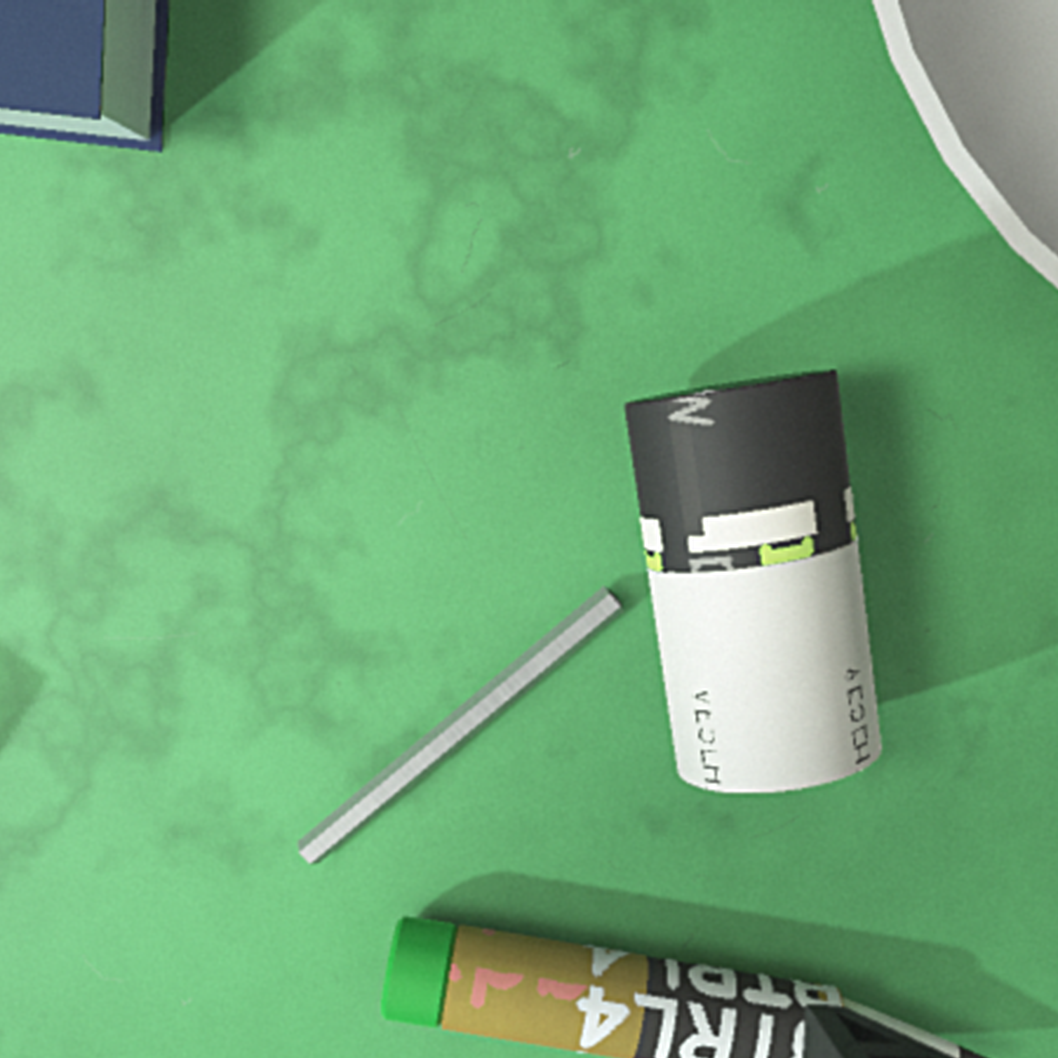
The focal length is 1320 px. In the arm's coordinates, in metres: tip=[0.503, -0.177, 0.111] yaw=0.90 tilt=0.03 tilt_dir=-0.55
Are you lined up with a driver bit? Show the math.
Driver bit: pixel (461, 725)
Going straight down, the gripper lands at: (422, 756)
Gap right in the image ≈ 0.007 m
Gap up in the image ≈ 0.006 m
Image right, in the arm's axes = (cos(yaw), sin(yaw)) = (cos(0.90), sin(0.90)) = (0.622, 0.783)
Image up, in the arm's axes = (-sin(yaw), cos(yaw)) = (-0.783, 0.622)
Move = gap right * image right + gap up * image up = 0.007 * (0.622, 0.783) + 0.006 * (-0.783, 0.622) = (0.000, 0.009) m
Goal = tip + move = (0.503, -0.177) + (0.000, 0.009) = (0.503, -0.168) m
Length of the move = sqrt(0.000^2 + 0.009^2) = 0.009 m
Lined up (within 0.02 m)? 0.009 < 0.02, so yes
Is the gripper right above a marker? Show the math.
Marker: pixel (612, 1002)
Going straight down, the gripper lands at: (422, 756)
Gap right in the image ≈ 0.035 m
Gap up in the image ≈ -0.038 m
Image right, in the arm's axes = (cos(yaw), sin(yaw)) = (cos(0.90), sin(0.90)) = (0.622, 0.783)
Image up, in the arm's axes = (-sin(yaw), cos(yaw)) = (-0.783, 0.622)
Move = gap right * image right + gap up * image up = 0.035 * (0.622, 0.783) + (-0.038) * (-0.783, 0.622) = (0.052, 0.004) m
Goal = tip + move = (0.503, -0.177) + (0.052, 0.004) = (0.555, -0.173) m
Length of the move = sqrt(0.052^2 + 0.004^2) = 0.052 m
Lined up (within 0.02 m)? 0.052 >= 0.02, so no
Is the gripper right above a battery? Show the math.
Battery: pixel (755, 581)
Going straight down, the gripper lands at: (422, 756)
Gap right in the image ≈ 0.052 m
Gap up in the image ≈ 0.037 m
Image right, in the arm's axes = (cos(yaw), sin(yaw)) = (cos(0.90), sin(0.90)) = (0.622, 0.783)
Image up, in the arm's axes = (-sin(yaw), cos(yaw)) = (-0.783, 0.622)
Move = gap right * image right + gap up * image up = 0.052 * (0.622, 0.783) + 0.037 * (-0.783, 0.622) = (0.003, 0.064) m
Goal = tip + move = (0.503, -0.177) + (0.003, 0.064) = (0.506, -0.113) m
Length of the move = sqrt(0.003^2 + 0.064^2) = 0.064 m
Lined up (within 0.02 m)? 0.064 >= 0.02, so no
